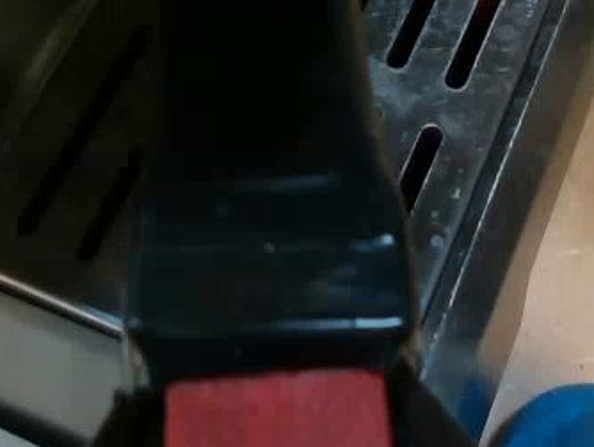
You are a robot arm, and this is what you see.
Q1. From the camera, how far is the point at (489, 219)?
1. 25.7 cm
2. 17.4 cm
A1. 1. 25.7 cm

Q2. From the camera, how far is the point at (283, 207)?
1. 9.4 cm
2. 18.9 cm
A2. 1. 9.4 cm

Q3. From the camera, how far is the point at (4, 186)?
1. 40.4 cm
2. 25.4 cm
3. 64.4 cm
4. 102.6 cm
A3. 2. 25.4 cm

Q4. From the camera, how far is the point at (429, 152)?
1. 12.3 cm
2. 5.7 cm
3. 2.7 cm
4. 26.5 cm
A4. 4. 26.5 cm

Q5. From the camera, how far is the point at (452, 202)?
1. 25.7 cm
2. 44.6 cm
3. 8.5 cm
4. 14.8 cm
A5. 1. 25.7 cm

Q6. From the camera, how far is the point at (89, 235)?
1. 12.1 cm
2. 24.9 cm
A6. 2. 24.9 cm

